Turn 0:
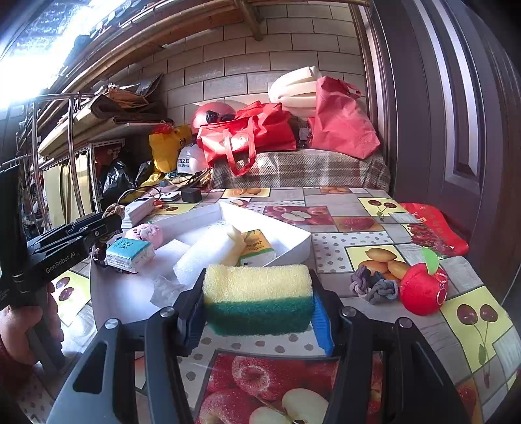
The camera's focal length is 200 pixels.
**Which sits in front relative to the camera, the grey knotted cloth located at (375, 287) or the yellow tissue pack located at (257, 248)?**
The grey knotted cloth.

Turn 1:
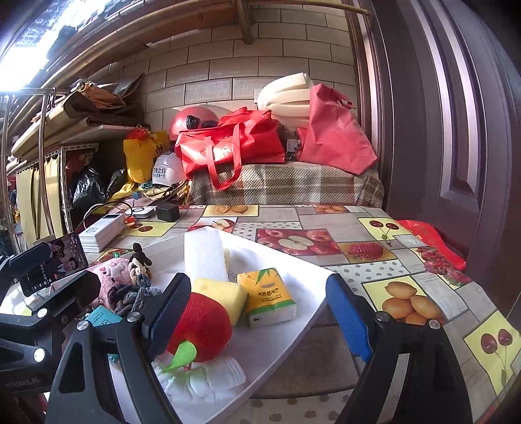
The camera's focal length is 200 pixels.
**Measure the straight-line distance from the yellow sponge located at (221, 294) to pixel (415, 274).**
30.6 cm.

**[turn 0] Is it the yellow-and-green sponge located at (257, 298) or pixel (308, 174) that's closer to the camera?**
The yellow-and-green sponge located at (257, 298).

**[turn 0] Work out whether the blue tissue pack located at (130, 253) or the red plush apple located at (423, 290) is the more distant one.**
The blue tissue pack.

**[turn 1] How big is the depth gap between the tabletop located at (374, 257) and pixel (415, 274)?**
6.5 cm.

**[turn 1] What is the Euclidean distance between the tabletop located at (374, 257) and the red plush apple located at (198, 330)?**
31.4 cm.

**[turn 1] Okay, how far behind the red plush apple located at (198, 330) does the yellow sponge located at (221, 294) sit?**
5.5 cm.

